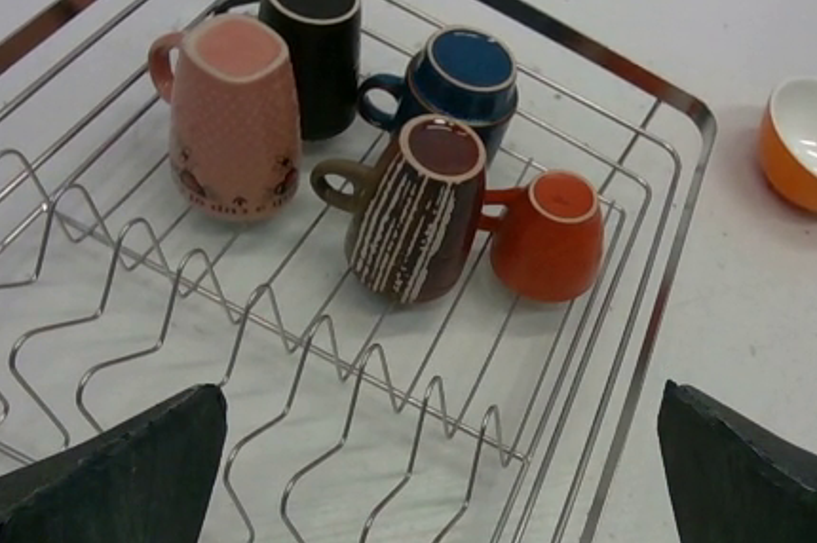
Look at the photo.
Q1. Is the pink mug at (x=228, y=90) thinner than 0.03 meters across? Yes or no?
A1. no

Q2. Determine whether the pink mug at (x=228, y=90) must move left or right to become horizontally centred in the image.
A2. right

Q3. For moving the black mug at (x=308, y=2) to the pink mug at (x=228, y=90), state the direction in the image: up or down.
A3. down

